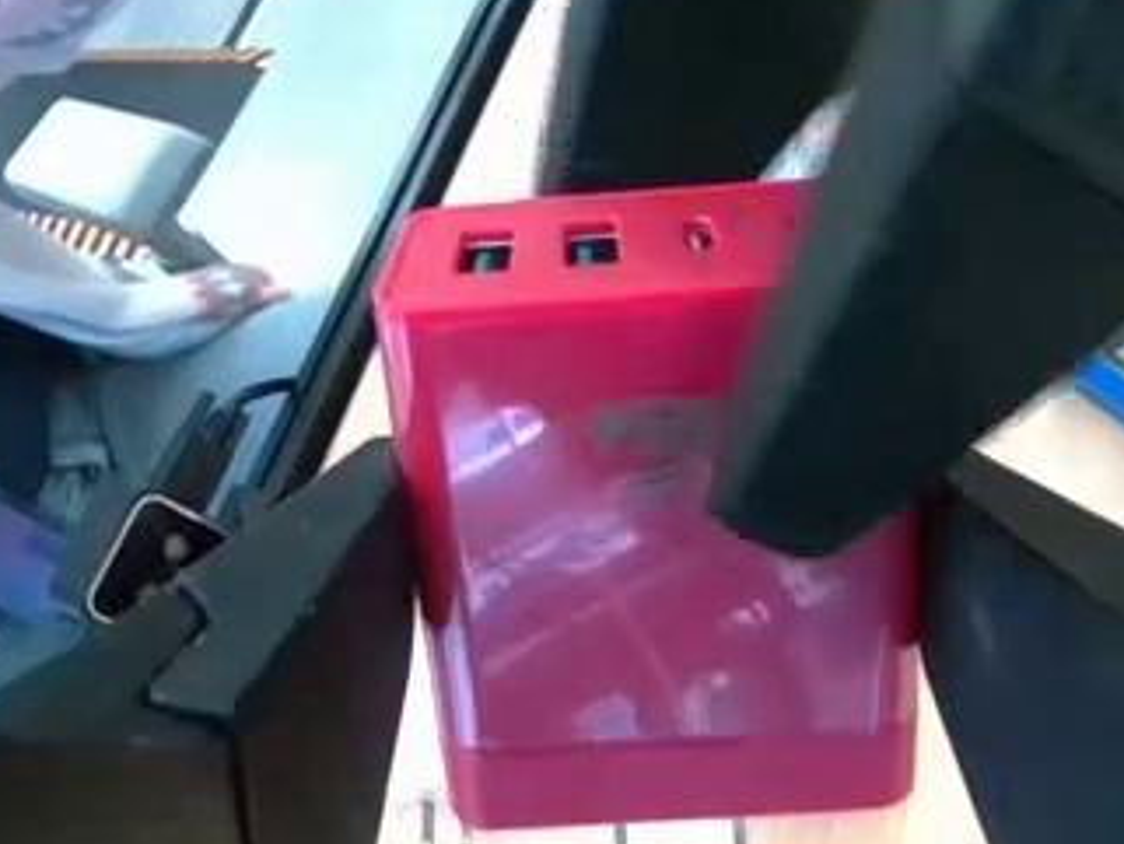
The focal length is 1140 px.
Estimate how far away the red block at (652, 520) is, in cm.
10.3
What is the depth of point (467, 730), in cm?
10.1
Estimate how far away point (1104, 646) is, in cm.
7.2
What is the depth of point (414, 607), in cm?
9.8
